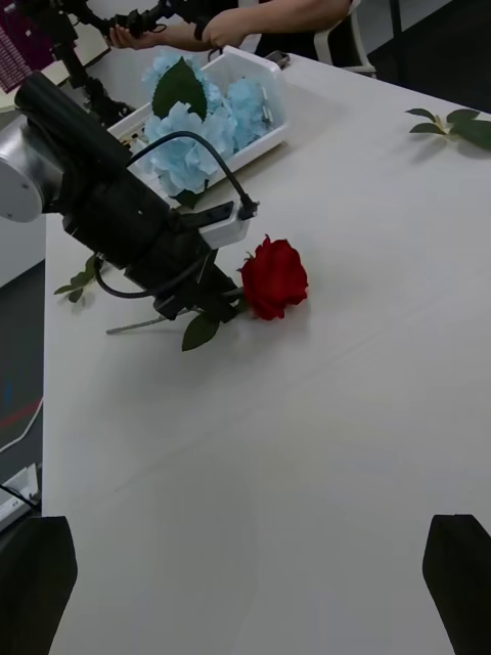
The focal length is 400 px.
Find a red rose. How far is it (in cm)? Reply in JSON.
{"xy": [276, 276], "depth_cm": 43.0}
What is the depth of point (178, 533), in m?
0.36
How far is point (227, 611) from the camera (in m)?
0.31
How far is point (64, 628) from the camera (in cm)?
35.0
